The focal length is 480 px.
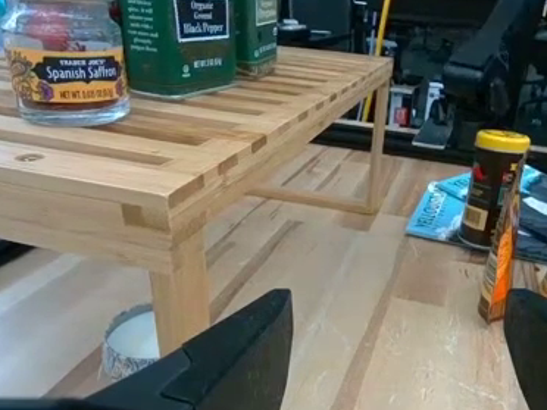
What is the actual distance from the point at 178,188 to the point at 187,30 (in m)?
0.130

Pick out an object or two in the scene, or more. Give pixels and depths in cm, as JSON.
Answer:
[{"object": "small white cup", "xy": [136, 344], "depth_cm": 30.6}]

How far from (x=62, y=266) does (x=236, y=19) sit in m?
0.285

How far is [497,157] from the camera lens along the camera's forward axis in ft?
1.361

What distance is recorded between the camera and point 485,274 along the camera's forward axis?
0.356 m

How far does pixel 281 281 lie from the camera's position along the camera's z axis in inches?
16.68

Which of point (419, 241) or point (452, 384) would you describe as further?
point (419, 241)

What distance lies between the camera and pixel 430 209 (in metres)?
0.541

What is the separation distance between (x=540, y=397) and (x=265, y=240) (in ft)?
1.370

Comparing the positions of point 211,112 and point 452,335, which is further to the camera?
point 452,335

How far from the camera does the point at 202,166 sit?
165mm

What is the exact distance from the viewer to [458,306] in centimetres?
38.0

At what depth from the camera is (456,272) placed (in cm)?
42.8

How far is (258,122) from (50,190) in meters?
0.095

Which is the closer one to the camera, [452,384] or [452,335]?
[452,384]

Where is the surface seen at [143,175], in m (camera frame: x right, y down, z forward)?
(-0.039, -0.009, 0.155)

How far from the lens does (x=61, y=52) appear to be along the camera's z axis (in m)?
0.192

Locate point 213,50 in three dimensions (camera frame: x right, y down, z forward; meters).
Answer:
(-0.031, -0.082, 0.267)
